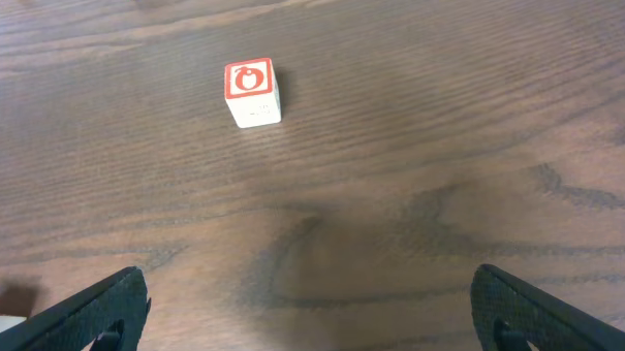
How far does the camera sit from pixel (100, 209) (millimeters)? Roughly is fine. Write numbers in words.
Two hundred eight millimetres
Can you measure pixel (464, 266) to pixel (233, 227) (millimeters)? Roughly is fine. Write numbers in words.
One hundred twenty-seven millimetres
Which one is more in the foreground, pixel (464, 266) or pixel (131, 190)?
Pixel (464, 266)
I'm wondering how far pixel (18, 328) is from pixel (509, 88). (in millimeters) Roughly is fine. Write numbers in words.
Two hundred fifty-nine millimetres
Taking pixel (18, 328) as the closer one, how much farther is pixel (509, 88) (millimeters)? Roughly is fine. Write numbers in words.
One hundred fifty-eight millimetres
